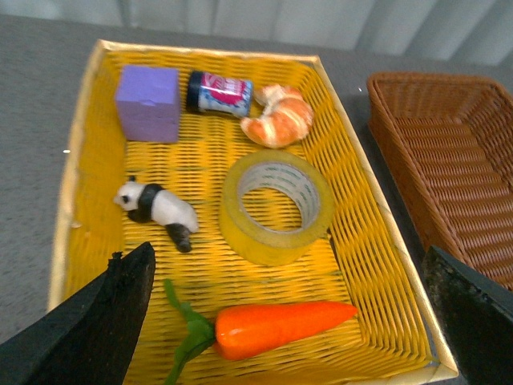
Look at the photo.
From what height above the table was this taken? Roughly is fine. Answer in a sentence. The camera is at 30 centimeters.
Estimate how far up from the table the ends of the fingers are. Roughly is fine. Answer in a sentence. The drop is 21 centimeters.
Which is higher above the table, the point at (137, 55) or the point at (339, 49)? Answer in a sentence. The point at (137, 55) is higher.
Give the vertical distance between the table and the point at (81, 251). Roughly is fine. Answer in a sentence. It's 6 centimeters up.
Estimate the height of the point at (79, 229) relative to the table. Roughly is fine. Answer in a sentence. It's 6 centimeters up.
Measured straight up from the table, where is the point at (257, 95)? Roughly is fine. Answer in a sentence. It's 3 centimeters up.
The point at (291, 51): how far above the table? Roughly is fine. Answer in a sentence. It's 0 centimeters up.
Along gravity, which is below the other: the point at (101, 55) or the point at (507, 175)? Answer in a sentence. It's the point at (507, 175).
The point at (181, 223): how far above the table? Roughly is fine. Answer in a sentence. Its height is 4 centimeters.
